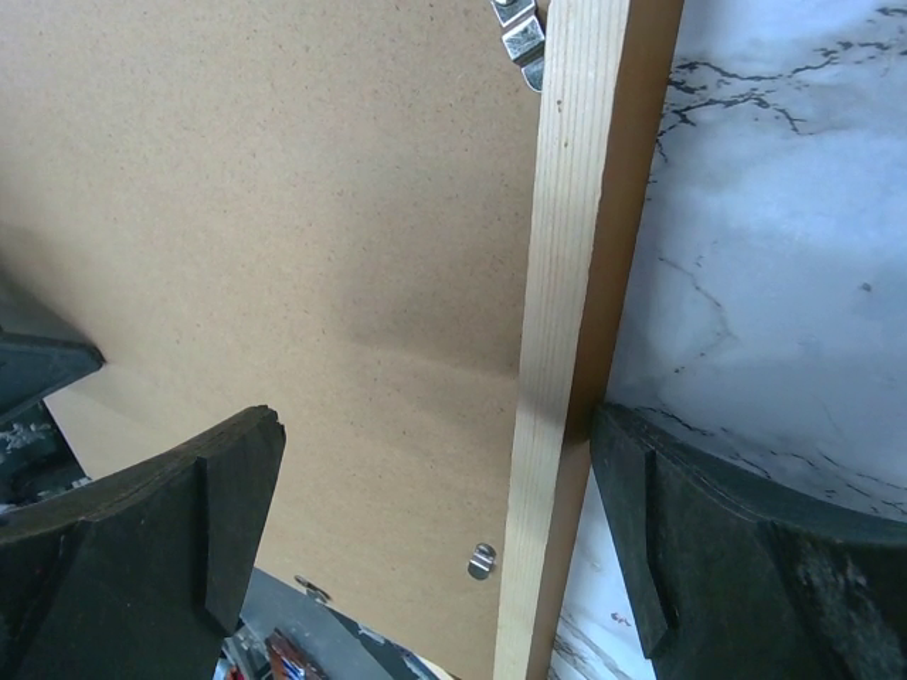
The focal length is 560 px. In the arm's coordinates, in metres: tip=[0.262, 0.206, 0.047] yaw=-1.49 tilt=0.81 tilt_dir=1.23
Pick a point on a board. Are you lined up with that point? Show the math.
Board: pixel (284, 214)
Going straight down, the gripper lands at: (477, 387)
Gap right in the picture ~ -0.062 m
Gap up in the picture ~ 0.041 m
Picture right, in the arm's axes = (cos(yaw), sin(yaw)) = (cos(-1.49), sin(-1.49)) = (0.081, -0.997)
Picture up, in the arm's axes = (-sin(yaw), cos(yaw)) = (0.997, 0.081)
Move = gap right * picture right + gap up * picture up = -0.062 * (0.081, -0.997) + 0.041 * (0.997, 0.081) = (0.036, 0.065) m
Target = tip + move = (0.262, 0.206) + (0.036, 0.065) = (0.298, 0.271) m
Length of the move = sqrt(0.036**2 + 0.065**2) = 0.074 m
Lined up (within 0.02 m)? 0.074 >= 0.02, so no
